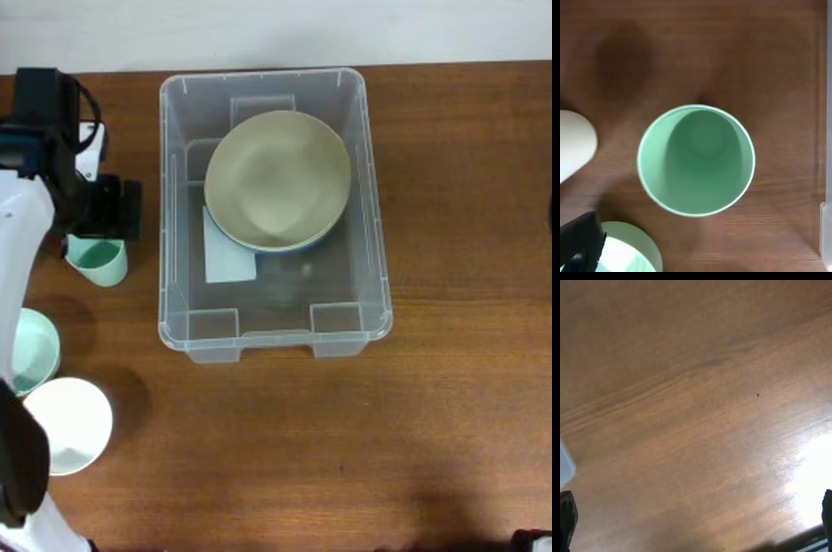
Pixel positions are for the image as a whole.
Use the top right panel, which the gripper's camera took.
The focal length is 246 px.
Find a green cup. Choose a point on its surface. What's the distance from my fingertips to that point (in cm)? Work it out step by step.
Where the fingertips would meet: pixel (720, 223), depth ≈ 9.5 cm
Green cup: pixel (697, 161), depth ≈ 24.7 cm
Ahead = object depth - fingertip depth = 24.7 - 9.5 = 15.2 cm
Right of the fingertips ≈ -2.4 cm
Down from the fingertips ≈ -0.9 cm
Distance = √(ahead² + right² + down²) = √(15.2² + (-2.4)² + (-0.9)²) = 15.4 cm
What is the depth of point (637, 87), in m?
0.241
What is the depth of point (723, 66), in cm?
23.5
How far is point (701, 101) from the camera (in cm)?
24.1
